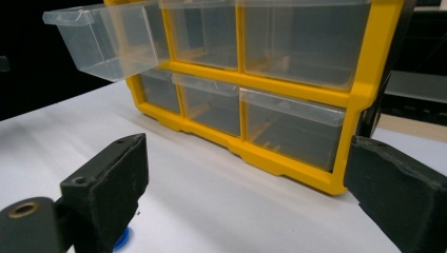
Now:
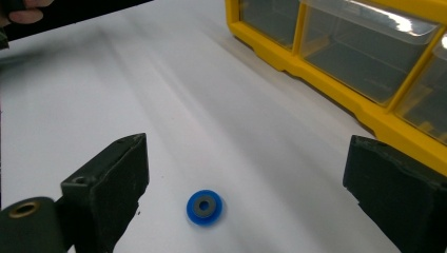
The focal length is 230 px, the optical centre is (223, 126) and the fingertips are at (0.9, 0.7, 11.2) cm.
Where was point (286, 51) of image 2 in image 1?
[178, 116]
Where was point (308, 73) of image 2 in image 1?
[194, 127]
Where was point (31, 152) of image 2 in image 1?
out of view
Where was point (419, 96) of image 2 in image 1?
[262, 127]
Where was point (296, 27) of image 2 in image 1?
[178, 99]
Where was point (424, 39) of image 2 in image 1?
[235, 92]
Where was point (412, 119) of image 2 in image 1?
[259, 142]
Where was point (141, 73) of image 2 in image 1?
[56, 150]
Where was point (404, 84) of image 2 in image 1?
[241, 120]
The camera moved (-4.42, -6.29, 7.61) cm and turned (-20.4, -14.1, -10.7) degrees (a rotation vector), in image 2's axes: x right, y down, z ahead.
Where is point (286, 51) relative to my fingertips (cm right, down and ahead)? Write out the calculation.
Same point in image 1: (178, 116)
Lens distortion: small
Without the rotation = (178, 116) rotated by (20.4, 14.1, 10.7) degrees = (245, 26)
Parallax in x = 245 − 286 = -41 px
Pixels from centre = 245 − 223 = 22 px
Depth = (focal length × move right − pixels from centre × move ahead) / parallax = (230 × (-4.42) − 22 × 7.61) / (-41) = (-1016.6 − 167.42) / (-41) = -1184.02 / (-41) = 28.9 cm
Right of the camera = (x − centre x) × depth / focal length = (286 − 223) × 28.9 / 230 = 7.9 cm
Down from the camera = (y − centre y) × depth / focal length = (51 − 126) × 28.9 / 230 = -9.4 cm
Offset = (right, down, depth) − fingertips = (7.9, -9.4, 28.9) − (0.9, 0.7, 11.2) = (7.0, -10.1, 17.7) cm
Is that point where the fingertips would close? no
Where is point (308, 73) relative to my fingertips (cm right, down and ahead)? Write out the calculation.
Same point in image 1: (194, 127)
Lens distortion: small
Without the rotation = (194, 127) rotated by (20.4, 14.1, 10.7) degrees = (260, 41)
Parallax in x = 260 − 308 = -48 px
Pixels from centre = 260 − 223 = 37 px
Depth = (focal length × move right − pixels from centre × move ahead) / parallax = (230 × (-4.42) − 37 × 7.61) / (-48) = (-1016.6 − 281.57) / (-48) = -1298.17 / (-48) = 27.0 cm
Right of the camera = (x − centre x) × depth / focal length = (308 − 223) × 27.0 / 230 = 10.0 cm
Down from the camera = (y − centre y) × depth / focal length = (73 − 126) × 27.0 / 230 = -6.2 cm
Offset = (right, down, depth) − fingertips = (10.0, -6.2, 27.0) − (0.9, 0.7, 11.2) = (9.1, -6.9, 15.8) cm
Is that point where the fingertips would close? no
